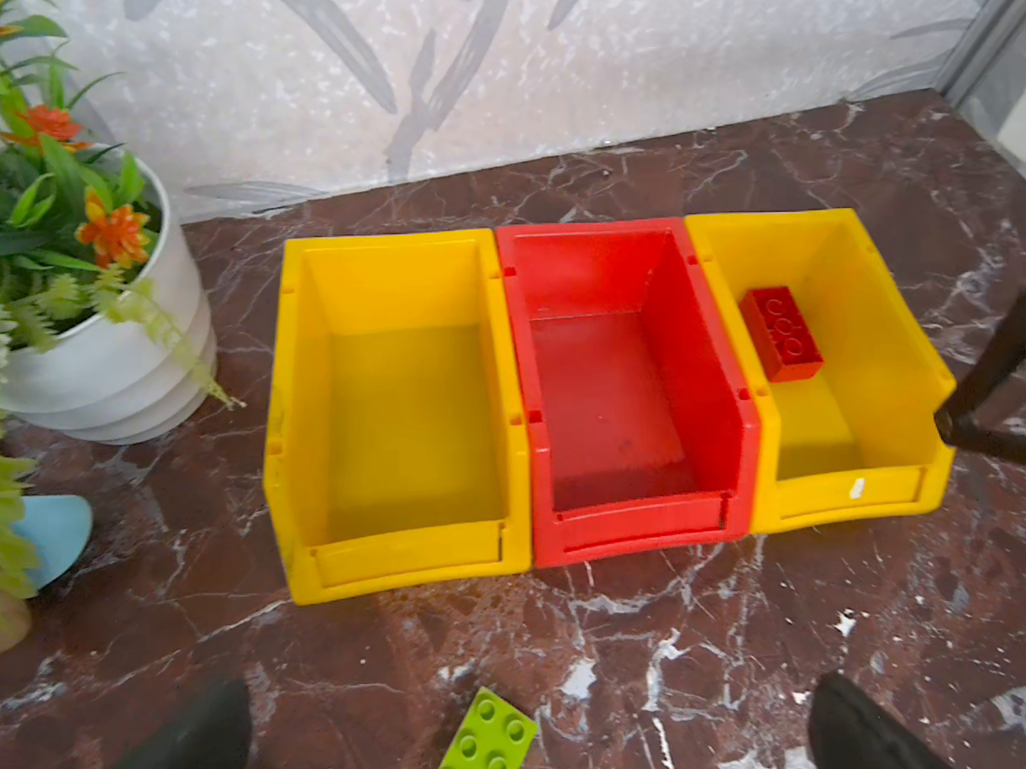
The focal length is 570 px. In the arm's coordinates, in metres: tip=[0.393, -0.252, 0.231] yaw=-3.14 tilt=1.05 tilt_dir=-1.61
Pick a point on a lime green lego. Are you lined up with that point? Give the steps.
Lime green lego: at (495, 734)
Where the gripper would land if lowered vertically: (490, 759)
Offset right in the picture ≈ 0.002 m
Offset up in the picture ≈ 0.009 m
Picture right, in the arm's axes = (cos(yaw), sin(yaw)) = (cos(-3.14), sin(-3.14)) = (-1.000, -0.002)
Picture up, in the arm's axes = (-sin(yaw), cos(yaw)) = (0.002, -1.000)
Move = offset right · picture right + offset up · picture up = 0.002 · (-1.000, -0.002) + 0.009 · (0.002, -1.000) = (-0.002, -0.009) m
Goal = tip + move = (0.393, -0.252) + (-0.002, -0.009) = (0.391, -0.261) m
Length of the move = √((-0.002)² + (-0.009)²) = 0.009 m
Lined up (within 0.02 m)? 0.009 < 0.02, so yes
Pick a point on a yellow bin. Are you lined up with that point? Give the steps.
Yellow bin: at (394, 465)
Where the gripper would land if lowered vertically: (490, 759)
Offset right in the picture ≈ -0.062 m
Offset up in the picture ≈ 0.143 m
Picture right, in the arm's axes = (cos(yaw), sin(yaw)) = (cos(-3.14), sin(-3.14)) = (-1.000, -0.002)
Picture up, in the arm's axes = (-sin(yaw), cos(yaw)) = (0.002, -1.000)
Move = offset right · picture right + offset up · picture up = -0.062 · (-1.000, -0.002) + 0.143 · (0.002, -1.000) = (0.062, -0.143) m
Goal = tip + move = (0.393, -0.252) + (0.062, -0.143) = (0.455, -0.395) m
Length of the move = √(0.062² + (-0.143)²) = 0.156 m
Lined up (within 0.02 m)? 0.156 ≥ 0.02, so no
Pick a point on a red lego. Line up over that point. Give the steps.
Red lego: at (781, 335)
Where the gripper would land if lowered vertically: (490, 759)
Offset right in the picture ≈ 0.193 m
Offset up in the picture ≈ 0.232 m
Picture right, in the arm's axes = (cos(yaw), sin(yaw)) = (cos(-3.14), sin(-3.14)) = (-1.000, -0.002)
Picture up, in the arm's axes = (-sin(yaw), cos(yaw)) = (0.002, -1.000)
Move = offset right · picture right + offset up · picture up = 0.193 · (-1.000, -0.002) + 0.232 · (0.002, -1.000) = (-0.193, -0.232) m
Goal = tip + move = (0.393, -0.252) + (-0.193, -0.232) = (0.200, -0.484) m
Length of the move = √((-0.193)² + (-0.232)²) = 0.302 m
Lined up before moving (within 0.02 m)? 0.302 ≥ 0.02, so no
